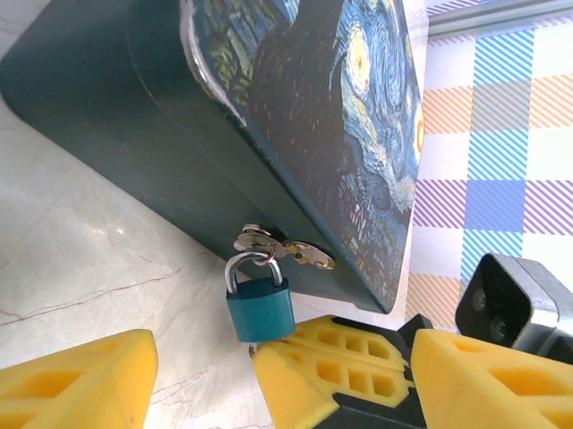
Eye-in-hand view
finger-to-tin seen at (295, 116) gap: 5.9 cm.
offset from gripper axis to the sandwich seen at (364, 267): No sandwich in this image.
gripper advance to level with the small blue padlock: 3.6 cm.
